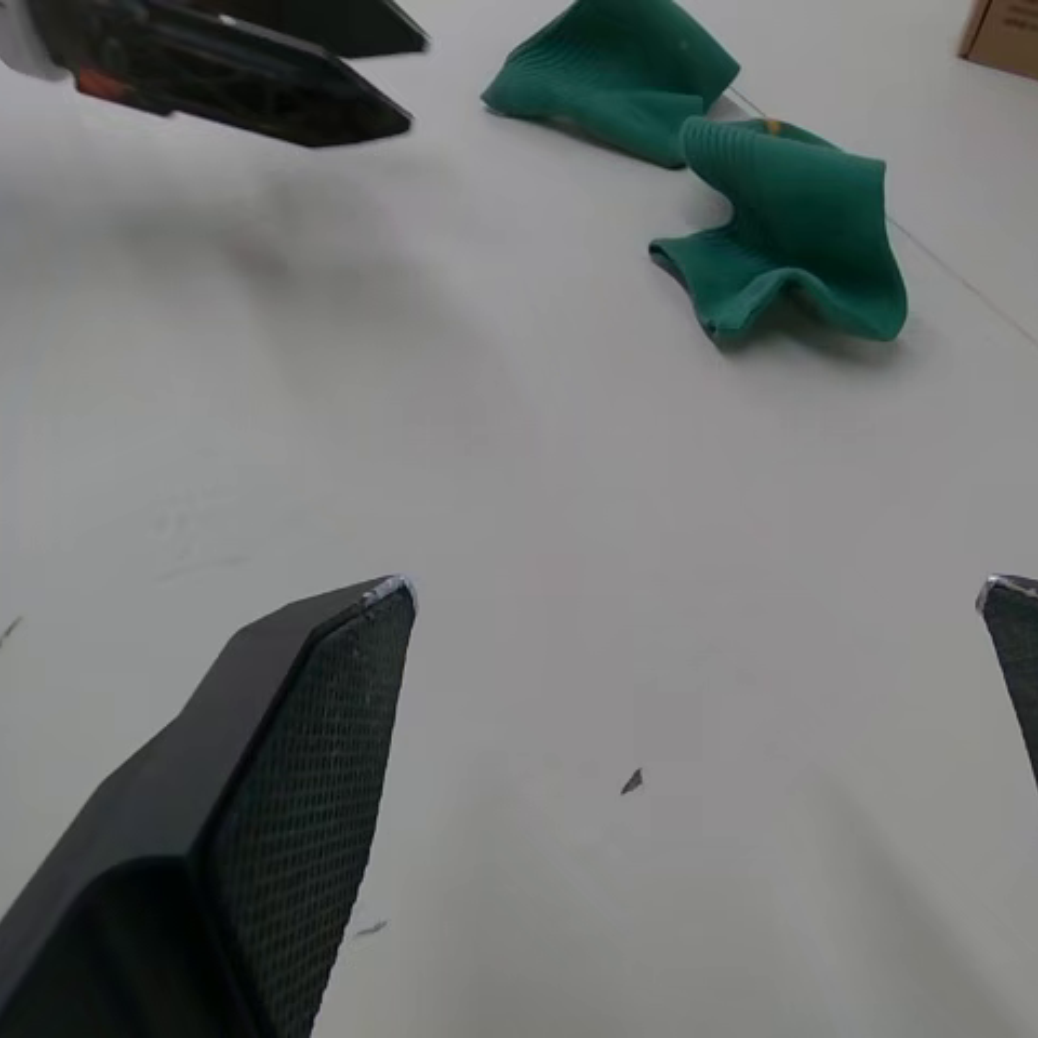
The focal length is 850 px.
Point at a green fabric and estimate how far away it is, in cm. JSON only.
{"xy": [626, 70], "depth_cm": 41.7}
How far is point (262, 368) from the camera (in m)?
0.272
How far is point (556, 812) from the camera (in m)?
0.180
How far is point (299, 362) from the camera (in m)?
0.275
